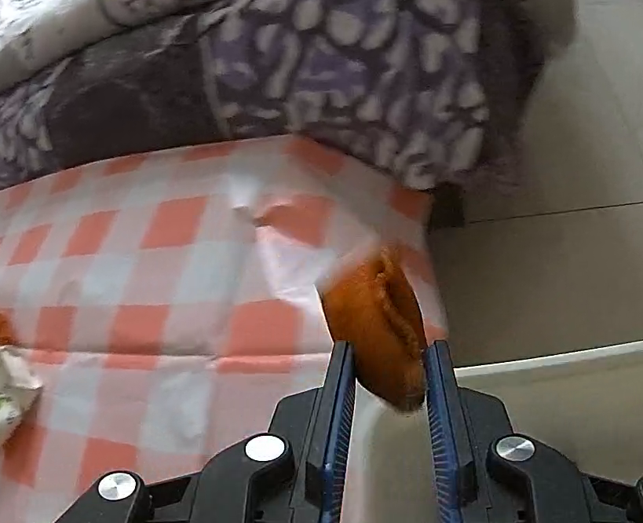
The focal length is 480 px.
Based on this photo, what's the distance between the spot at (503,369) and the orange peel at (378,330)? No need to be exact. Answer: Straight line: 6 in.
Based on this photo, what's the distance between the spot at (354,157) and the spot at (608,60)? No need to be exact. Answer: Straight line: 24 in.
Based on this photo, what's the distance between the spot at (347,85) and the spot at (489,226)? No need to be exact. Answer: Straight line: 12 in.
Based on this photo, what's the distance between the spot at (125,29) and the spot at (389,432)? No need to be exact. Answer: Straight line: 22 in.
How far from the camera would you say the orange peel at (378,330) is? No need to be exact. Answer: 5 in from the camera.
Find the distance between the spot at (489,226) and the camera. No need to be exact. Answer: About 24 in from the camera.
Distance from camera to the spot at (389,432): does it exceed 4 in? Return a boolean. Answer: True
